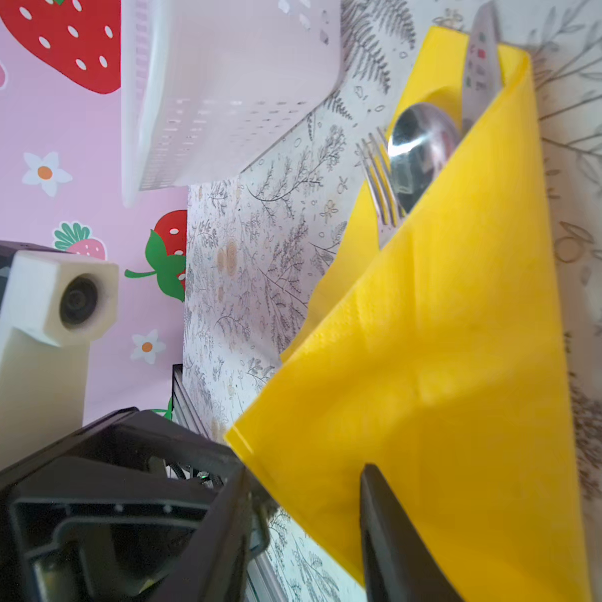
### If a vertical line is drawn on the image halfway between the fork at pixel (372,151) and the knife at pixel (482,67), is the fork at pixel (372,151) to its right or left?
left

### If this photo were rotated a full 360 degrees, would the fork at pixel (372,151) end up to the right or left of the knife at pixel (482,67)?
left

